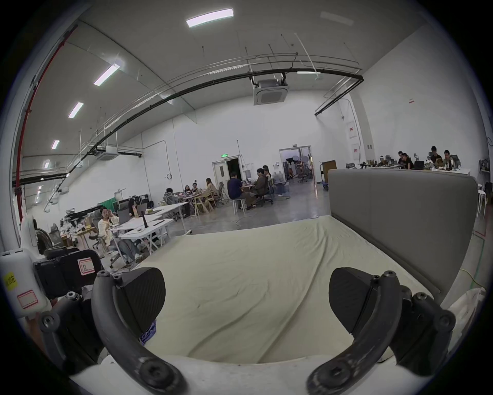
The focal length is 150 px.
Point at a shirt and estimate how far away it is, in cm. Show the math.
Position in the image: (233, 184)
Endpoints: (234, 178), (234, 198)
Apparent size = 198 − 178 = 20 px
Real size ≈ 61.0 cm
Distance = focal length × real size / apparent size = 150 × 61.0 / 20 = 457.5 cm
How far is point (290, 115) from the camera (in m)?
6.58
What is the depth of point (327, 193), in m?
4.82
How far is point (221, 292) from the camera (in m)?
0.70
